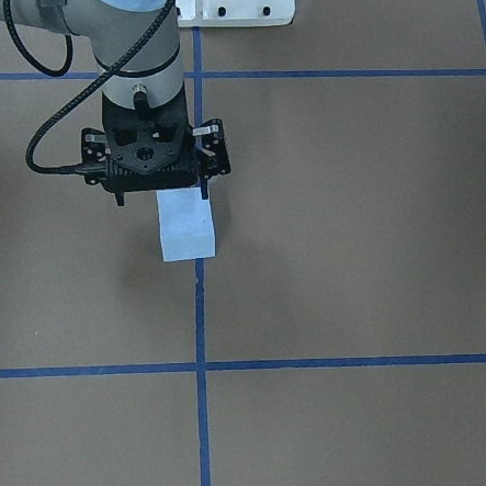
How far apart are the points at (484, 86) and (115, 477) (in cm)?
68.4
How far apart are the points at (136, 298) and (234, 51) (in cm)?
37.5
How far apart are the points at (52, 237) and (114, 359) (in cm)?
16.8
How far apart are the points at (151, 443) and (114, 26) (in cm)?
42.5
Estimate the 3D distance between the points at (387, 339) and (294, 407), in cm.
13.4
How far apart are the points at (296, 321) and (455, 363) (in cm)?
18.4
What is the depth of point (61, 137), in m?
0.945
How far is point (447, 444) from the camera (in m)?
0.814
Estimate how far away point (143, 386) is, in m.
0.821
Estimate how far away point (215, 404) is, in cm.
81.7
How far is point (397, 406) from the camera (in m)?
0.829
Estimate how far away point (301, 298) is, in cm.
87.4
